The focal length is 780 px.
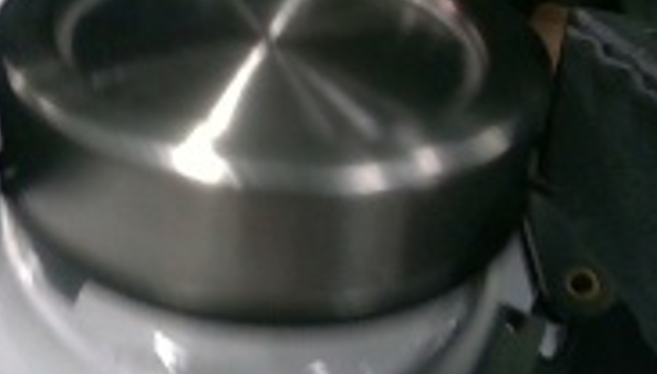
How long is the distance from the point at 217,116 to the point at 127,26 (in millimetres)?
24

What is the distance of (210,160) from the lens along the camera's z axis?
77 millimetres

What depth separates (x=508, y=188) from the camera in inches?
3.64

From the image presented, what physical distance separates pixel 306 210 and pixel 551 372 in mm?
69

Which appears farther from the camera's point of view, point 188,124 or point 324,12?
point 324,12

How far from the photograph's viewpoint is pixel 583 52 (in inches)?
3.78

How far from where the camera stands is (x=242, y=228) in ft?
0.26

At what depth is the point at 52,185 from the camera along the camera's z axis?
83mm

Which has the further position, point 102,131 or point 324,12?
point 324,12

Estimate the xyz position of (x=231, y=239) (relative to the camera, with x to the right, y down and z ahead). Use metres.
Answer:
(-0.010, 0.005, 0.079)

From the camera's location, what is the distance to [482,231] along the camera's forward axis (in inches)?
3.81

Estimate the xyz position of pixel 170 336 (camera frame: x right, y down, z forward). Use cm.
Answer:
(-1.8, 1.7, 9.0)

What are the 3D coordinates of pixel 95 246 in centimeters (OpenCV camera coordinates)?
(-2.6, 0.7, 8.4)

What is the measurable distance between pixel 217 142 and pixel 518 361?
69mm

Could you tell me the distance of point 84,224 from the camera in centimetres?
8.4

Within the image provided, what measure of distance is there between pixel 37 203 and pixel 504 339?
2.96 inches

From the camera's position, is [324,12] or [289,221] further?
[324,12]

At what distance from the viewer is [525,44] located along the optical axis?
101 mm

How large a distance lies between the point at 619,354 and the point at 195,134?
251mm

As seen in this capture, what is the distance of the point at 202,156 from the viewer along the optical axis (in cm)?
7.7
